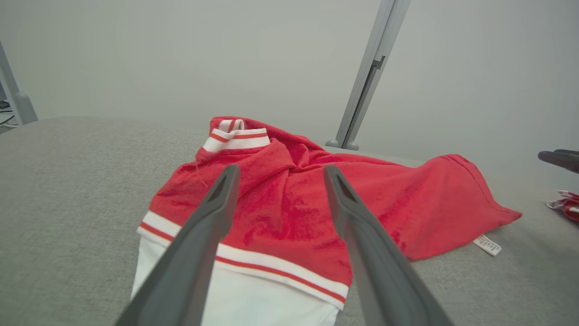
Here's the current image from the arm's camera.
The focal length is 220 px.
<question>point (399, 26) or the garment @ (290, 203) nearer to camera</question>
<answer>garment @ (290, 203)</answer>
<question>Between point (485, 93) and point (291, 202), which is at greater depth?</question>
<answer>point (485, 93)</answer>
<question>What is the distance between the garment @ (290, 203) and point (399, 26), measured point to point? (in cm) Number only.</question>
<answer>56.5</answer>
